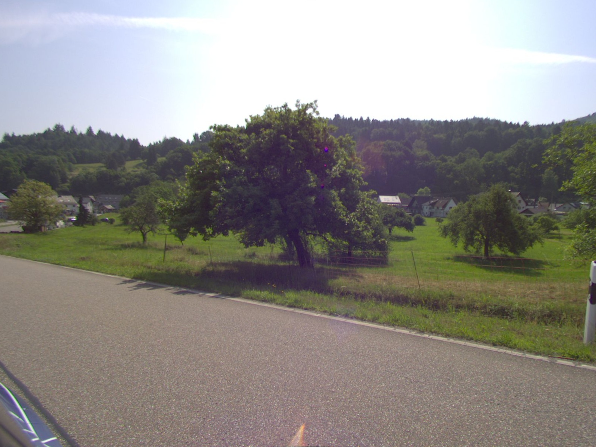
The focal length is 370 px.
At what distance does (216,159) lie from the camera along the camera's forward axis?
12710 millimetres

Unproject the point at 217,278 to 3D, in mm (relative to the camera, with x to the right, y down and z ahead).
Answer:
(-2299, 1523, 10792)

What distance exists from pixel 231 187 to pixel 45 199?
276 feet

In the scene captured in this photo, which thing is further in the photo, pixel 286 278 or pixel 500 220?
pixel 500 220

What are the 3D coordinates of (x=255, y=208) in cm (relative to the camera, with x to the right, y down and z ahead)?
(-127, -46, 1124)

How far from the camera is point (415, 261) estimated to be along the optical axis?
46.7 m

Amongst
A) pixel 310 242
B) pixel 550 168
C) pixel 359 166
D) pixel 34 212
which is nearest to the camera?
pixel 359 166

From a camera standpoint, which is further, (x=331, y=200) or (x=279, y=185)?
(x=279, y=185)

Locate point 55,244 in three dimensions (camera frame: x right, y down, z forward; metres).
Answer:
(-41.71, 3.45, 65.97)

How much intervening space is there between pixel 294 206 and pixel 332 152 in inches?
127

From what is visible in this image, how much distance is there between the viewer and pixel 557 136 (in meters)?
19.8

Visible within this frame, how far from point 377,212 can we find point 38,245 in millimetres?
65662

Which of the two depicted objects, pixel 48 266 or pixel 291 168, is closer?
pixel 291 168

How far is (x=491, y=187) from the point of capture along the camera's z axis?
47713mm

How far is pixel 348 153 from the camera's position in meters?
14.9

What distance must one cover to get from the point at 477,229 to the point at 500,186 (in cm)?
599

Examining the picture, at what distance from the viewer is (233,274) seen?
1204 centimetres

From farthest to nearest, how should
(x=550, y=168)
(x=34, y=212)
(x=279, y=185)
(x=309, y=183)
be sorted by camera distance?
(x=34, y=212) → (x=550, y=168) → (x=279, y=185) → (x=309, y=183)

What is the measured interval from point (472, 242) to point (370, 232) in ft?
133

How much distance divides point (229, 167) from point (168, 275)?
3.84 m

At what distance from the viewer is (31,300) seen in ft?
26.5

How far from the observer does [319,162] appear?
40.4 feet

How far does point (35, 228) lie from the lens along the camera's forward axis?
261ft
